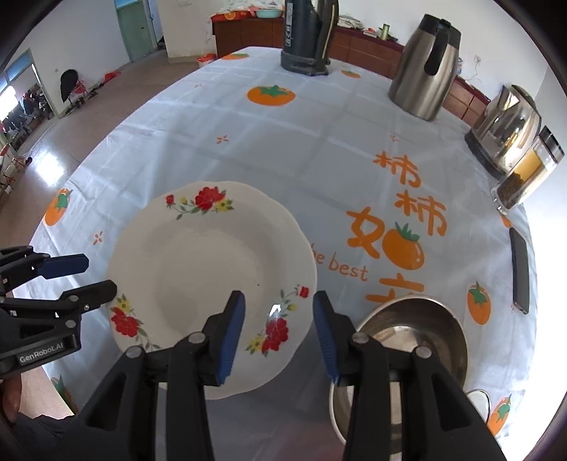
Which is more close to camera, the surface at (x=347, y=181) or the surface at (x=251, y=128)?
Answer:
The surface at (x=347, y=181).
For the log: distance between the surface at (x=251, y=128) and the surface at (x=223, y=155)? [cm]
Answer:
Approx. 6.7 centimeters.
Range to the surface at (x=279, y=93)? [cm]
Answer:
Approx. 34.1 centimeters.
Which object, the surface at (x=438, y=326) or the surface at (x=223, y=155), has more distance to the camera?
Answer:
The surface at (x=223, y=155).
